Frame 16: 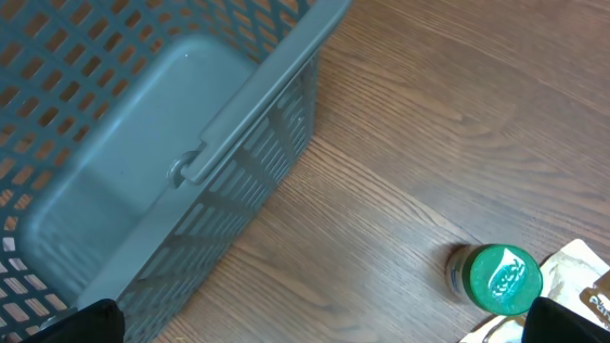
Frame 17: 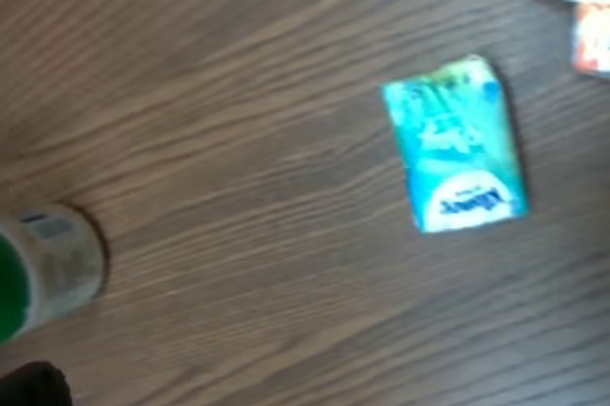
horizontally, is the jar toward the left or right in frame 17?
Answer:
Left.
